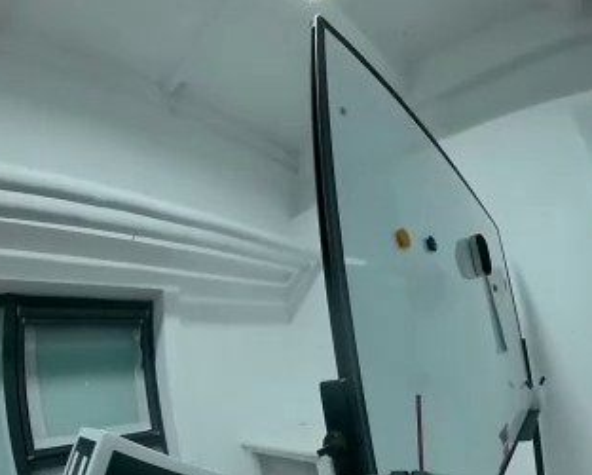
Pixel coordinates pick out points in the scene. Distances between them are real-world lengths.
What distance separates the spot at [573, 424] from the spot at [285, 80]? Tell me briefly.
Best guess: 3.051 m.
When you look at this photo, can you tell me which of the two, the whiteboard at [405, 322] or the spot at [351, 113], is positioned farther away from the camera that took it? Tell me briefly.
That's the spot at [351, 113].
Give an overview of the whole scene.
A large dark-framed whiteboard stands on the right of a white room, holding an orange magnet, a dark blue magnet and a black eraser-like item. On the left, white pipes run along the wall above a small dark-framed window. Part of a white-edged object with a dark face shows at the bottom left.
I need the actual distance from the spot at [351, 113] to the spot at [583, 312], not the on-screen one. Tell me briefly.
About 1.387 m, straight-line.
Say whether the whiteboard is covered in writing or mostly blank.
The whiteboard is mostly blank, with just a few small items on it.
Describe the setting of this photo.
It is an indoor room with white walls, a white ceiling and white pipes running along one wall.
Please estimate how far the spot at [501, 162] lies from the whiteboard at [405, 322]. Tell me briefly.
I get 1.624 m.
